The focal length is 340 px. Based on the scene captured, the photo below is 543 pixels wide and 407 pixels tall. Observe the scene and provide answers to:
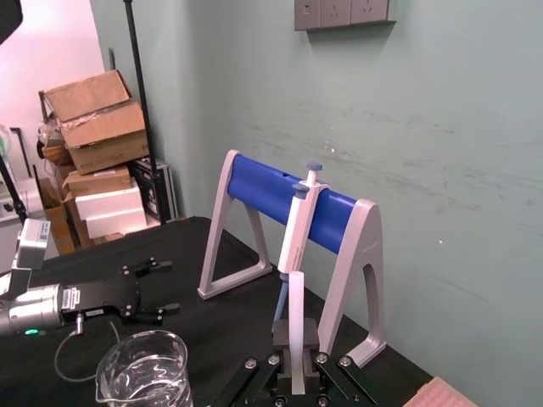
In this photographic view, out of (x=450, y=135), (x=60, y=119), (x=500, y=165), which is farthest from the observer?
(x=60, y=119)

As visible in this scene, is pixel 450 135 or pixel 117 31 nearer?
pixel 450 135

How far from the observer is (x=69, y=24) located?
6.702ft

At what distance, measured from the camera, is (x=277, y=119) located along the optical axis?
3.283ft

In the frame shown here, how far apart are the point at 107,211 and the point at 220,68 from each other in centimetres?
95.5

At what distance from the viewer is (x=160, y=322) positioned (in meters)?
0.456

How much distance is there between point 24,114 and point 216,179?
155.2cm

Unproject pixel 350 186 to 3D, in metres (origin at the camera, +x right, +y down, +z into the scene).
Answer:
(0.193, -0.056, 0.851)

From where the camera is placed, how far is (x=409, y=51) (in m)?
0.643

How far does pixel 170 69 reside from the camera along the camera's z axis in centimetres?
146.6

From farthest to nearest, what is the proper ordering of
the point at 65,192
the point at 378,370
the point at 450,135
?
the point at 65,192 → the point at 450,135 → the point at 378,370

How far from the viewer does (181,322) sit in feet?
1.876

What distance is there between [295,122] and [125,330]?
26.20 inches

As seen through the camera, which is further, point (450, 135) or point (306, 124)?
point (306, 124)

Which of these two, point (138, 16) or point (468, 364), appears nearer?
point (468, 364)

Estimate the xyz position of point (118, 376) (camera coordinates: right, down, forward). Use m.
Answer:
(-0.178, 0.190, 0.376)

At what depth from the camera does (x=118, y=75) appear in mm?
1614

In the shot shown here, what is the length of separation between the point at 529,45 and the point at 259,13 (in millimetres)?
683

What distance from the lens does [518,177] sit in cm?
55.8

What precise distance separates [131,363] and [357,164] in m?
0.633

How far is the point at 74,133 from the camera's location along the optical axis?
5.082ft

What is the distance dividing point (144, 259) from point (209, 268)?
0.741ft

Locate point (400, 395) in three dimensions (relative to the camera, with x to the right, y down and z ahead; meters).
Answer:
(0.169, 0.253, 0.447)
